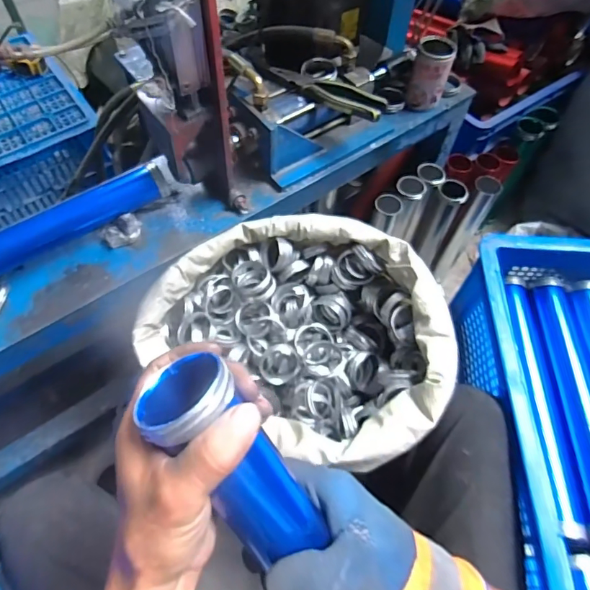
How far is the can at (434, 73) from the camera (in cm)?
80.7
